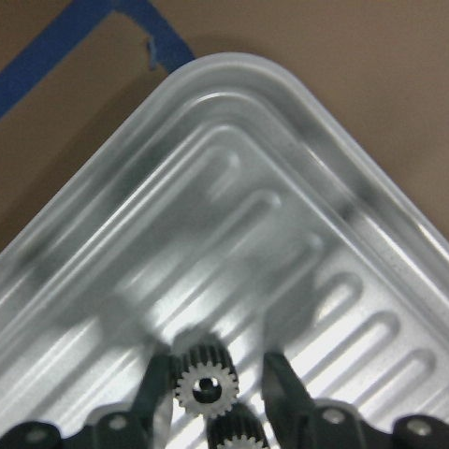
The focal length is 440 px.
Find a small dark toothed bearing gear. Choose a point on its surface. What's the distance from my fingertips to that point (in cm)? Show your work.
Where the fingertips would meet: pixel (216, 381), depth ≈ 16.0 cm
Small dark toothed bearing gear: pixel (206, 390), depth ≈ 14.8 cm
Forward = object depth − fingertip depth = 14.8 − 16.0 = -1.2 cm
Right of the fingertips ≈ -0.4 cm
Down from the fingertips ≈ -0.1 cm
Straight-line distance = √(forward² + right² + down²) = √((-1.2)² + (-0.4)² + (-0.1)²) = 1.3 cm
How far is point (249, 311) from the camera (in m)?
0.15
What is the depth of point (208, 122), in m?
0.14
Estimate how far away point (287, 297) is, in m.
0.15
